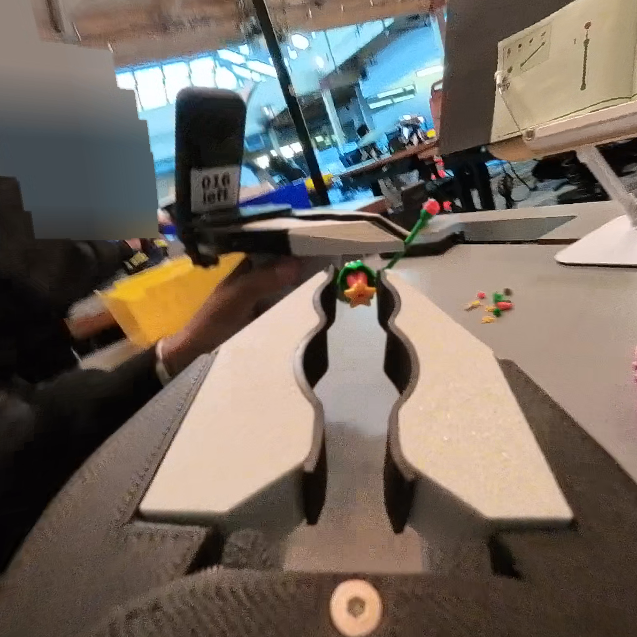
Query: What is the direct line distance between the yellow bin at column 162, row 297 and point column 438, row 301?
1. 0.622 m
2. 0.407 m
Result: 2. 0.407 m
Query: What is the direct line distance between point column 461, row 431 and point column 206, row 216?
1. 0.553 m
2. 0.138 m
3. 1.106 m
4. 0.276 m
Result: 4. 0.276 m
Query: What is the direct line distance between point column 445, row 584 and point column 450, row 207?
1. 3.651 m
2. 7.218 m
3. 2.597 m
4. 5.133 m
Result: 1. 3.651 m
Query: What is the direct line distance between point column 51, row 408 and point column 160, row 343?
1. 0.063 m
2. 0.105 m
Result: 2. 0.105 m
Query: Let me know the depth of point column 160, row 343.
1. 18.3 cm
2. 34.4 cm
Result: 2. 34.4 cm
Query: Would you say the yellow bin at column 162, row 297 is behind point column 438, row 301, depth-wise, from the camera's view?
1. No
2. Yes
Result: 2. Yes
